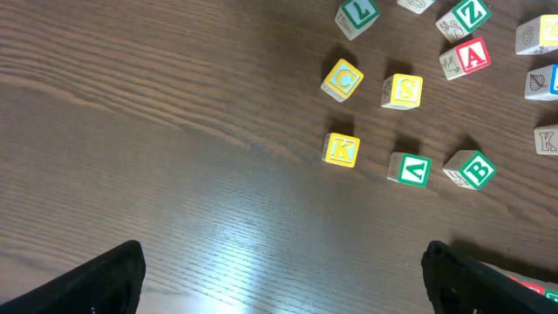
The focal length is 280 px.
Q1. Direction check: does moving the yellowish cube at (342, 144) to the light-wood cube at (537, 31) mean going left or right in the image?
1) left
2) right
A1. 2

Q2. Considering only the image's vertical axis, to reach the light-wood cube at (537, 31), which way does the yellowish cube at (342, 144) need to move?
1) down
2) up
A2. 2

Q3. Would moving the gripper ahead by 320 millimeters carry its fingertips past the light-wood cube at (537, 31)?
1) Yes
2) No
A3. 1

